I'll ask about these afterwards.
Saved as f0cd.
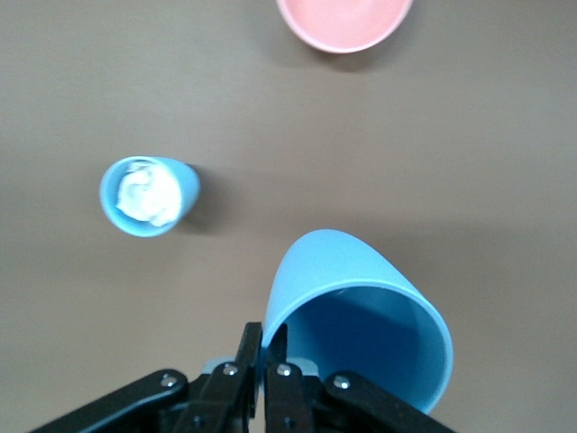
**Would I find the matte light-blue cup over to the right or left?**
left

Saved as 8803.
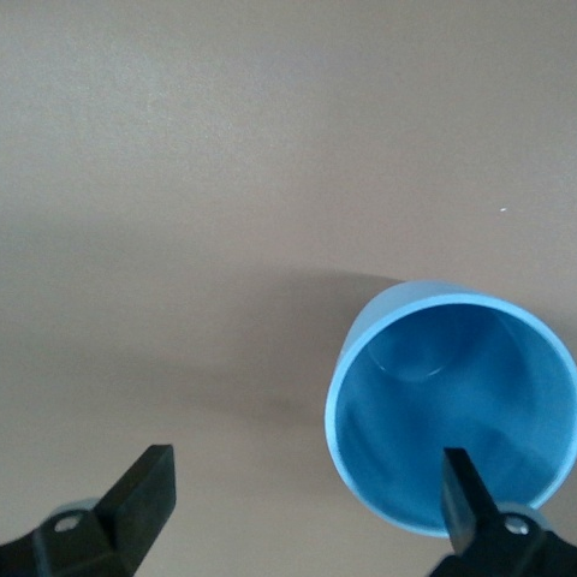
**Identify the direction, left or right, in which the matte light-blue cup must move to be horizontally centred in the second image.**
left

